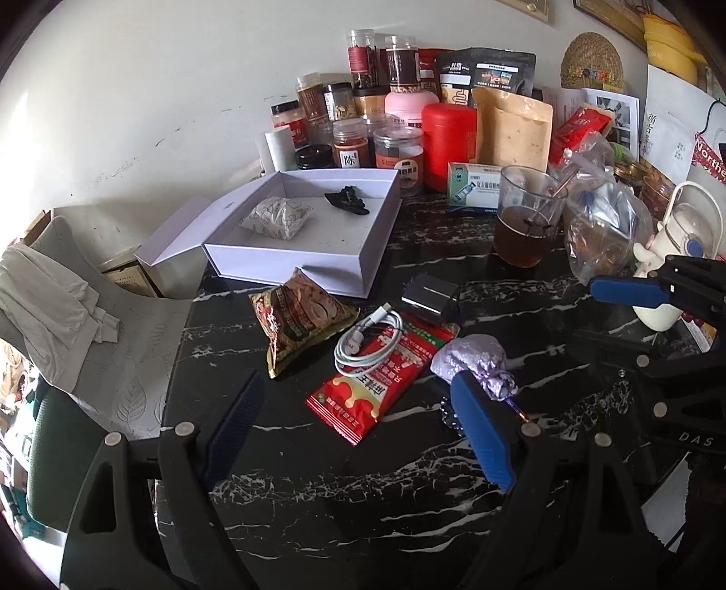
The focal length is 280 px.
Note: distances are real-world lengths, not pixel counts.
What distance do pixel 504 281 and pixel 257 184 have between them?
1.417ft

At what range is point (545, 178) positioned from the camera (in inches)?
11.00

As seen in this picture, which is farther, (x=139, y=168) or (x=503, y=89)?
(x=139, y=168)

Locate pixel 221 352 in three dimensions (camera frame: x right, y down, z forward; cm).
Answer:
(-15.9, 6.6, 28.9)

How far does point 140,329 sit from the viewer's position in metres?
0.68

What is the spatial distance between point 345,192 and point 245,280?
227mm

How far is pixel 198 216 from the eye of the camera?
1.760 feet

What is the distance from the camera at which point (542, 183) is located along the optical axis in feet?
0.94

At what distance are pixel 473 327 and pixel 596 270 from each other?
20.9 cm

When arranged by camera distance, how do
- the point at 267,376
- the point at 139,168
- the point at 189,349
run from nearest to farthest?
the point at 267,376 → the point at 189,349 → the point at 139,168

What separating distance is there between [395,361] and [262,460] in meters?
0.15

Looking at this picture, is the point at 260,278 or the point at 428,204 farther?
the point at 428,204

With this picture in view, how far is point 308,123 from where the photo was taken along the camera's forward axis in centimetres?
52.6

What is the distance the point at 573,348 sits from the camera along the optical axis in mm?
234

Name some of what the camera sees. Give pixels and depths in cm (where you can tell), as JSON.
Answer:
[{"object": "dark charger block", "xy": [431, 300], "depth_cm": 25.8}, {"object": "coiled white cable", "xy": [370, 341]}, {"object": "brown snack bag", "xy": [300, 322], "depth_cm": 26.6}, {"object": "patterned sachet", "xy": [277, 218], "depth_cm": 39.3}, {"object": "open white box", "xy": [318, 261], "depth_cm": 29.7}, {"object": "red packet", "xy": [377, 386], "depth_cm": 23.4}]

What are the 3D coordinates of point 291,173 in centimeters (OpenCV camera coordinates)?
(-12.6, -22.5, 47.4)

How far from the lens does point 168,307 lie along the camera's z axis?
0.76 meters

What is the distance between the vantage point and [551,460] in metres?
0.05
